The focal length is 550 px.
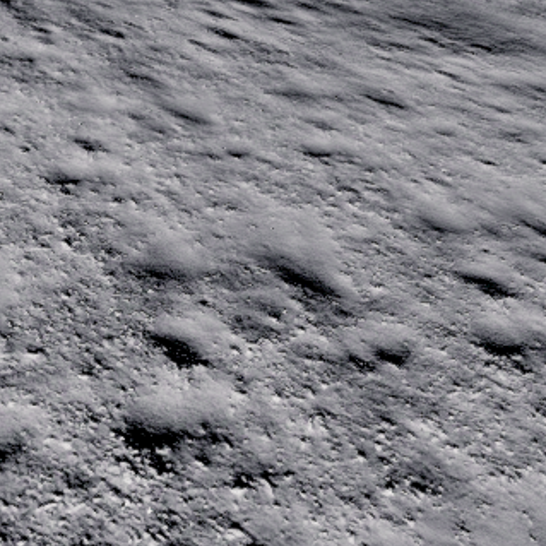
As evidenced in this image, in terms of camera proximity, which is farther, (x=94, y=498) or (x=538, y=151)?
(x=538, y=151)

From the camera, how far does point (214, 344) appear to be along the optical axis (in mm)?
5745

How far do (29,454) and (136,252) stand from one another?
2.82m

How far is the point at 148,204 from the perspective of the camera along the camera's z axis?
7249 millimetres

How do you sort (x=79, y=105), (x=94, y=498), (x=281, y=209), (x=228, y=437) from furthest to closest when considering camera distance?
(x=79, y=105), (x=281, y=209), (x=228, y=437), (x=94, y=498)

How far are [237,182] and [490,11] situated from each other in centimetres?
1284

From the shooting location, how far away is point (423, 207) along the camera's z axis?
28.2 feet

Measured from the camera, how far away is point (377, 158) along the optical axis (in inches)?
373

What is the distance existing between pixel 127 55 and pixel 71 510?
359 inches

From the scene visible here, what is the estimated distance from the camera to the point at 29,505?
4070mm

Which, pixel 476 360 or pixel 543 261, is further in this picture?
pixel 543 261

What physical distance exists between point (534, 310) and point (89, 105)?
7.19 metres

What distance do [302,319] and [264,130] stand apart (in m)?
4.28

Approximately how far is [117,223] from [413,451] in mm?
4221

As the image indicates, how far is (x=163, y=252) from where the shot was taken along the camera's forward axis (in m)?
6.61

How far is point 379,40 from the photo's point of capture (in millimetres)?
13822

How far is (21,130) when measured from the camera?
7887 mm

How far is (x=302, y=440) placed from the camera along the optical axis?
518 cm

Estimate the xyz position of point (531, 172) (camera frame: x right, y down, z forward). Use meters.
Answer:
(4.16, -1.69, 10.13)

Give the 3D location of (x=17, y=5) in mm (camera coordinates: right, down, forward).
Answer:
(-5785, -6073, 11512)

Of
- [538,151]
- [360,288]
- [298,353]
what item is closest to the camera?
[298,353]

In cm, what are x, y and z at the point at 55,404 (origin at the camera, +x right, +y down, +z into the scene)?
(-200, 122, 475)

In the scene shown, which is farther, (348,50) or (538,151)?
(348,50)
